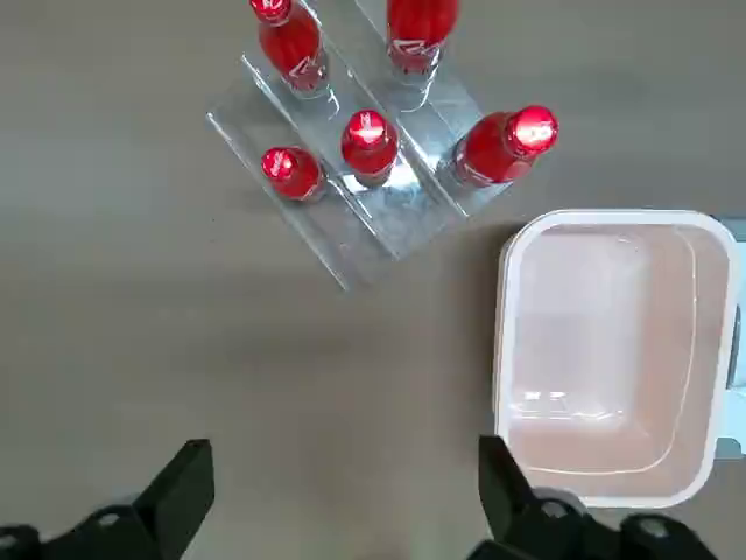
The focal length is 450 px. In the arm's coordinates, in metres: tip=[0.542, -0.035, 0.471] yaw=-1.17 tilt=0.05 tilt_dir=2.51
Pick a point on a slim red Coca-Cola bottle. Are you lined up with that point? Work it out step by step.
Slim red Coca-Cola bottle: at (368, 137)
Going straight down, the gripper lands at: (384, 273)
Gap right in the image ≈ -0.003 m
Gap up in the image ≈ 0.133 m
Image right, in the arm's axes = (cos(yaw), sin(yaw)) = (cos(-1.17), sin(-1.17)) = (0.390, -0.921)
Image up, in the arm's axes = (-sin(yaw), cos(yaw)) = (0.921, 0.390)
Move = gap right × image right + gap up × image up = -0.003 × (0.390, -0.921) + 0.133 × (0.921, 0.390) = (0.121, 0.055) m
Goal = tip + move = (0.542, -0.035) + (0.121, 0.055) = (0.663, 0.020) m
Length of the move = √(0.121² + 0.055²) = 0.133 m
Lined up (within 0.02 m)? 0.133 ≥ 0.02, so no
